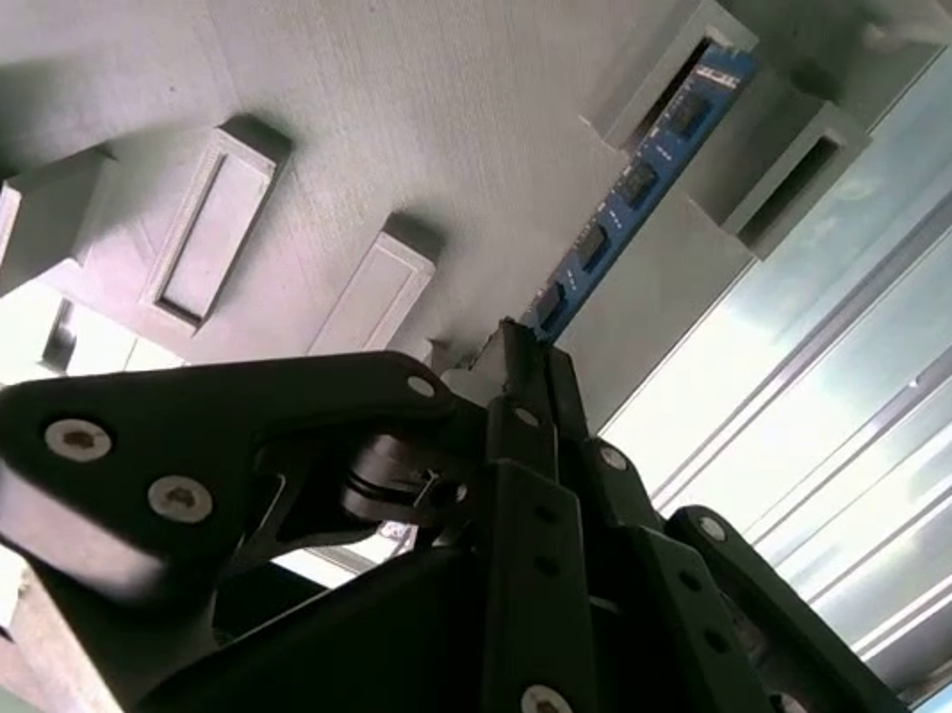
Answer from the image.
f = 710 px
The length of the grey holder block @ (245, 159) is about 5.9 centimeters.
